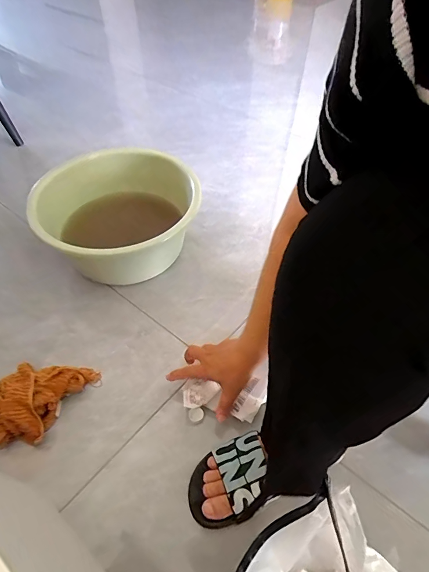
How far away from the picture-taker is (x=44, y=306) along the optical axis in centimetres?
74.0

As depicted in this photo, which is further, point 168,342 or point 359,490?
point 168,342

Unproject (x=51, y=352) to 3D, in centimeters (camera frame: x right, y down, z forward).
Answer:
(-31.8, 13.1, 66.5)

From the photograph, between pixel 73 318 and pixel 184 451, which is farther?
pixel 73 318

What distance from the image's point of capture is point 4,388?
57.1 cm

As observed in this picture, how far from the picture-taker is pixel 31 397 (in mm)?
560

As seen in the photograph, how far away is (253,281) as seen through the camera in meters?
0.782

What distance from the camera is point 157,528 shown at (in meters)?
0.480

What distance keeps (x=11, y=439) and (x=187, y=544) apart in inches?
12.75

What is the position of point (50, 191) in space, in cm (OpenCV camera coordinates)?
(-36.2, -20.3, 77.7)

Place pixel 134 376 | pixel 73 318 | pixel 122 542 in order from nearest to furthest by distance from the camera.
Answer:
pixel 122 542 → pixel 134 376 → pixel 73 318

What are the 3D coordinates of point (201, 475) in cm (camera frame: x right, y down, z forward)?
(-2.1, 28.8, 50.8)

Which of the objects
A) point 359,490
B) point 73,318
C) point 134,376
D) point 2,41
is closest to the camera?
point 359,490

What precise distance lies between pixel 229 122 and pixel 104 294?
0.823 meters

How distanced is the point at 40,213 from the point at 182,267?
0.334 meters

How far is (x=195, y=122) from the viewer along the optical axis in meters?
1.232

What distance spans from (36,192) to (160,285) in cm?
32.9

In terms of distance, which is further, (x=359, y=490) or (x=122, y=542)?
(x=359, y=490)

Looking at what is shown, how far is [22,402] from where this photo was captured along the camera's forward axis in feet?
1.817

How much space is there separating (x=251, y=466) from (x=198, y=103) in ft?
3.989

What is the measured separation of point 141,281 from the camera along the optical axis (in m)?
0.790

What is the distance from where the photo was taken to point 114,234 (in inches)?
32.55

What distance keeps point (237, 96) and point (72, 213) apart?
35.08 inches
